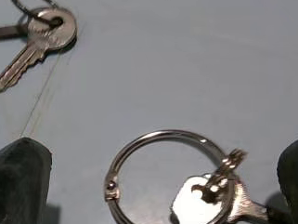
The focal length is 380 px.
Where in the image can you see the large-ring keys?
[191,205]

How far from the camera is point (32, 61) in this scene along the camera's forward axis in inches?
5.95

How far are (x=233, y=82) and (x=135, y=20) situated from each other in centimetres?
5.2

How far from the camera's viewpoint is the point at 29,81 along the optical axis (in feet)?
0.482

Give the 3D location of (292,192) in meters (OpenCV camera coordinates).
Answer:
(0.035, 0.020, 0.094)

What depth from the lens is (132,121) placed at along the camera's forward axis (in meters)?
0.136

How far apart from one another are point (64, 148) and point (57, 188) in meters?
0.015

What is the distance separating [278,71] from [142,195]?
7.4 centimetres

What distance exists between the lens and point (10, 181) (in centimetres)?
7.4

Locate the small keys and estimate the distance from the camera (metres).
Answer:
(24,33), 0.159 metres

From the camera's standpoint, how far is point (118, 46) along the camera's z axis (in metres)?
0.159

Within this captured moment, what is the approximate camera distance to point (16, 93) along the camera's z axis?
5.64 inches

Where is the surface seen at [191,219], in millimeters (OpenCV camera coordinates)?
(12, 31, 106)

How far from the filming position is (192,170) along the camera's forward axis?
124 millimetres

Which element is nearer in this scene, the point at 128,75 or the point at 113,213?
the point at 113,213

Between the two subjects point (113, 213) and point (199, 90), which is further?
point (199, 90)

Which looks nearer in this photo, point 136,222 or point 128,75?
point 136,222

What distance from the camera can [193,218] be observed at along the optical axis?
4.19 inches
